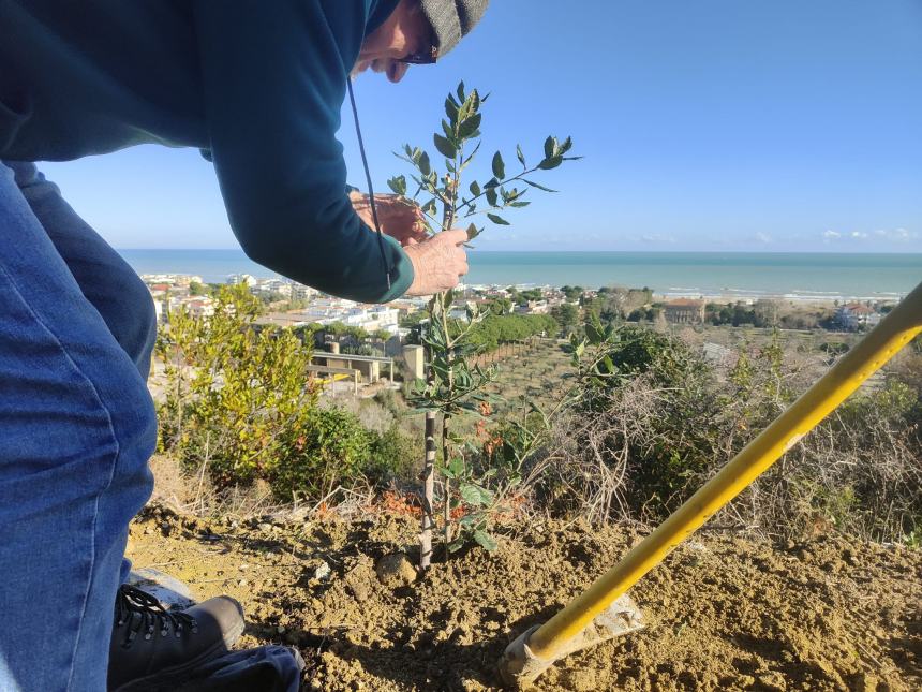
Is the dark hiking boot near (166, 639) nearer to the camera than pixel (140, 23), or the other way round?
pixel (140, 23)

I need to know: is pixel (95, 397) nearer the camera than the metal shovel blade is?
yes

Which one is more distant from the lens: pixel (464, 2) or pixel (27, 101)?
pixel (464, 2)

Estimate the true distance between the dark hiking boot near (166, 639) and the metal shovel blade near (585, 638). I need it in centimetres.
roughly 66.1 cm

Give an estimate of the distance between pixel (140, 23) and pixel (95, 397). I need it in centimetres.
roughly 35.6 cm

